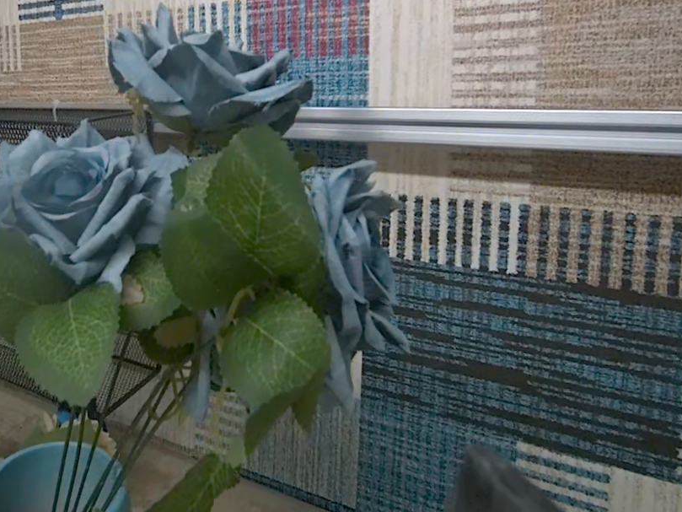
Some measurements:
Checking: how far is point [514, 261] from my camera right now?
58.7 centimetres.

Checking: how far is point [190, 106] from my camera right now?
20.4 centimetres.

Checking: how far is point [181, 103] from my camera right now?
20.3 centimetres.

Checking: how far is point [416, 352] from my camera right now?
63.1 centimetres.

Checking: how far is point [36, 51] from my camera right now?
68.3 centimetres.

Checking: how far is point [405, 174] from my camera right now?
59.4 centimetres.

